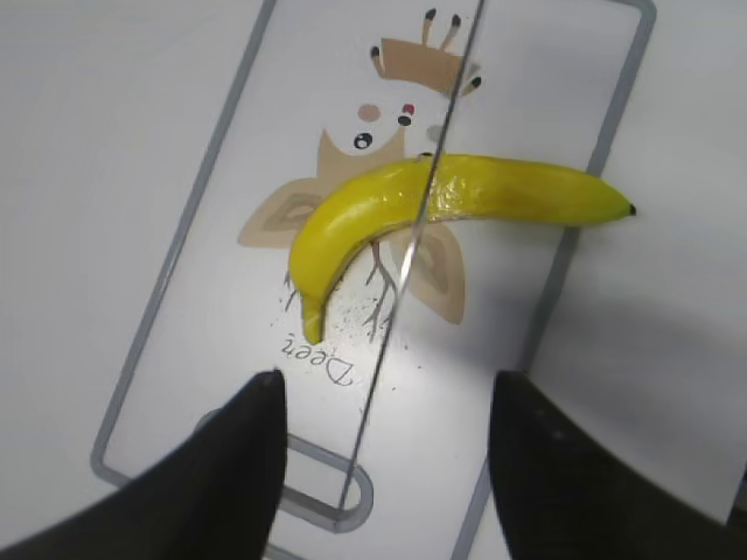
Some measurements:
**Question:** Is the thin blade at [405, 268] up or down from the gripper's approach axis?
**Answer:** down

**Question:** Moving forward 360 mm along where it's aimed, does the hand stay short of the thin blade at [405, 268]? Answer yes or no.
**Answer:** no

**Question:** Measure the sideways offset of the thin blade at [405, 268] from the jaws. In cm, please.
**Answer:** 1.3 cm to the right

